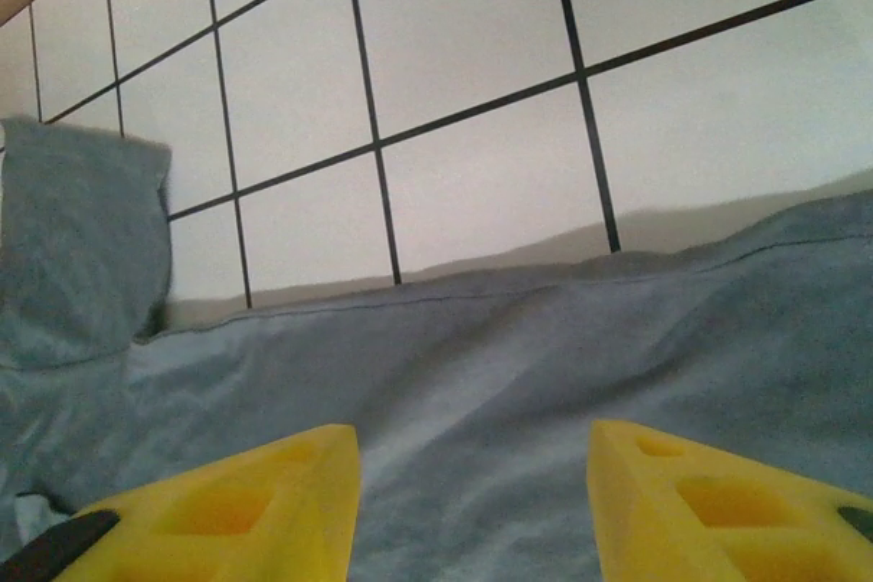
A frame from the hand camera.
Query: Along the tool's pointing axis, how far past the tip is the grey cloth seen at (x=84, y=258)? No need to be exact.
Result: 27 cm
Query: How far is the grey cloth seen at (x=84, y=258) laterally from where the fingertips are? No need to be exact.
Result: 26 cm to the left
